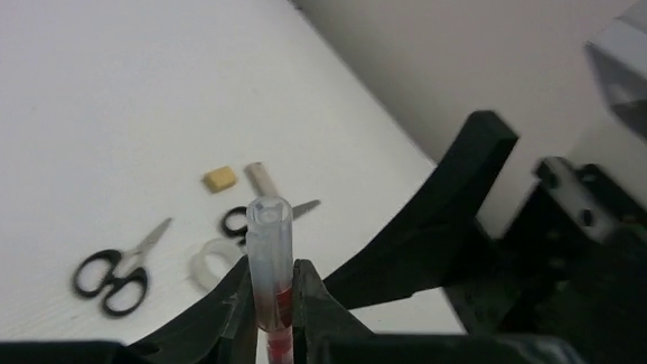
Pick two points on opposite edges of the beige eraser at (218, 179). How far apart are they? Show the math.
Real size: about 3.6 cm
Edge pixels: (205, 185), (234, 173)
Size in pixels = sqrt((234 - 205)^2 + (185 - 173)^2) = 31 px
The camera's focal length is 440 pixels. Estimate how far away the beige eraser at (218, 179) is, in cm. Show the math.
Depth = focal length * real size / size in pixels = 440 * 3.6 / 31 = 51.1 cm
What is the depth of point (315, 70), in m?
0.747
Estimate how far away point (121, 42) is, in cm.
53.2
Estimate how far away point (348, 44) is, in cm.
91.1
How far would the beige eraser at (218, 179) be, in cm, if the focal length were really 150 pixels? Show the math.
Depth = focal length * real size / size in pixels = 150 * 3.6 / 31 = 17.4 cm
